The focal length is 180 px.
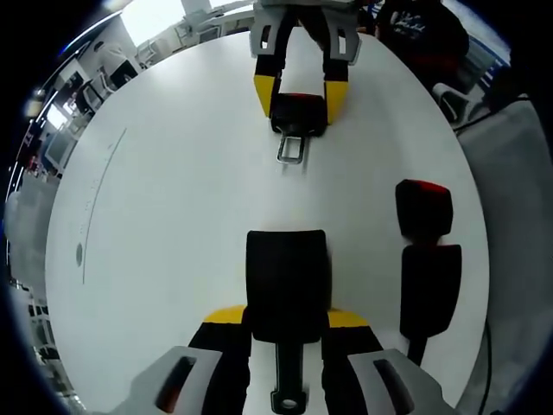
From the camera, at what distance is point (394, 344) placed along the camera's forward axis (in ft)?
0.346

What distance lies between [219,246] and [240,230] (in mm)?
22

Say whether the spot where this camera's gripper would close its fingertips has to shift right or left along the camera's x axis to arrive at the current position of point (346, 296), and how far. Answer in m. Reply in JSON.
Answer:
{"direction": "right", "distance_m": 0.044}

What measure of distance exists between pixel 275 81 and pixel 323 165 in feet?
0.306

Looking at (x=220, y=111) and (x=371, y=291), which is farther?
(x=220, y=111)

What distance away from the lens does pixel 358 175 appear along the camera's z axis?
14.9cm

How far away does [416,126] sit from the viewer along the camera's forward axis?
0.162 metres

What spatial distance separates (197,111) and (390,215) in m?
0.257

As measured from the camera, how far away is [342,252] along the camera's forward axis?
0.132 m

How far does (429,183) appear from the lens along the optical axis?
4.48 inches

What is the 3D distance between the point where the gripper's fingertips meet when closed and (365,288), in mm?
60

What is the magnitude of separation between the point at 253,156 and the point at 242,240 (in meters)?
0.078

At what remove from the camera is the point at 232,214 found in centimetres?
14.8

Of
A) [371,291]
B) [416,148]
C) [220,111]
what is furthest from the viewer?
[220,111]

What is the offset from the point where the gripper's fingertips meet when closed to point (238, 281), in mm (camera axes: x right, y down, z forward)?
(-38, -11, 17)

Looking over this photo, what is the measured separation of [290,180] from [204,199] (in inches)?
3.12

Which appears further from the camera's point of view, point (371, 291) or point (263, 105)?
point (263, 105)

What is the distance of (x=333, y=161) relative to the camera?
15.4 cm

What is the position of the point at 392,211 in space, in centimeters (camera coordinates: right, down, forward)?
(9.4, -0.7, 13.7)

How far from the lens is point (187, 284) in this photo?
13.5cm

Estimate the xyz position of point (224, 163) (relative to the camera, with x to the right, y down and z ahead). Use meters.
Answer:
(-0.056, -0.053, 0.163)

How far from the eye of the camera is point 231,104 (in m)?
0.190

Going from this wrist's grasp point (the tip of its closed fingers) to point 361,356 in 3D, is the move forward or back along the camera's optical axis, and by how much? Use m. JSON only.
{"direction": "back", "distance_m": 0.066}

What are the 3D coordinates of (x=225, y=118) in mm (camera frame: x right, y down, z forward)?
(-67, -119, 182)

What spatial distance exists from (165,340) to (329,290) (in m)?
0.162

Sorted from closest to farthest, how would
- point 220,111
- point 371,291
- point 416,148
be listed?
1. point 371,291
2. point 416,148
3. point 220,111

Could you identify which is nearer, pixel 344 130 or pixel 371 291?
pixel 371 291
